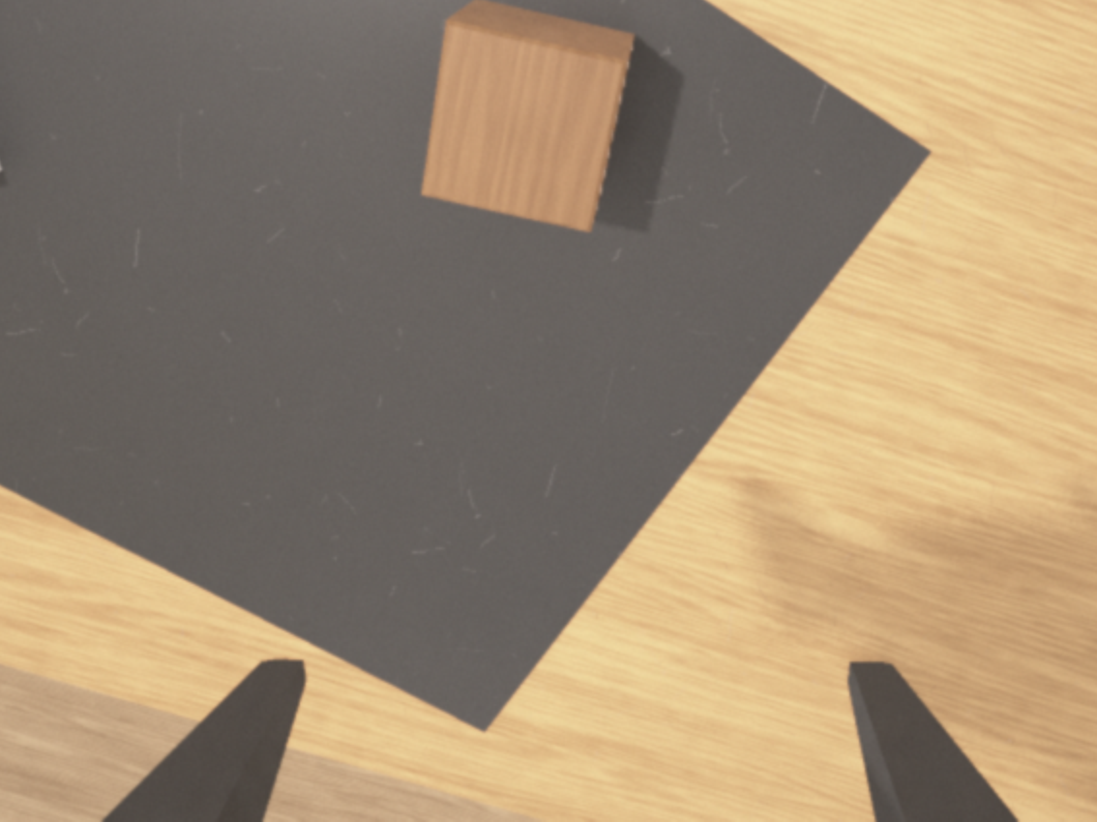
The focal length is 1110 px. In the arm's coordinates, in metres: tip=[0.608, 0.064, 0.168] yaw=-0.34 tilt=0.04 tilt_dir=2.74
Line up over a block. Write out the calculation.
Block: at (525, 113)
Spot straight below the gripper: (636, 207)
Gap right in the image ≈ -0.034 m
Gap up in the image ≈ 0.047 m
Image right, in the arm's axes = (cos(yaw), sin(yaw)) = (cos(-0.34), sin(-0.34)) = (0.943, -0.333)
Image up, in the arm's axes = (-sin(yaw), cos(yaw)) = (0.333, 0.943)
Move = gap right · image right + gap up · image up = -0.034 · (0.943, -0.333) + 0.047 · (0.333, 0.943) = (-0.016, 0.056) m
Goal = tip + move = (0.608, 0.064) + (-0.016, 0.056) = (0.592, 0.120) m
Distance to move = √((-0.016)² + 0.056²) = 0.058 m
Lined up to begin with (within 0.02 m)? 0.058 ≥ 0.02, so no
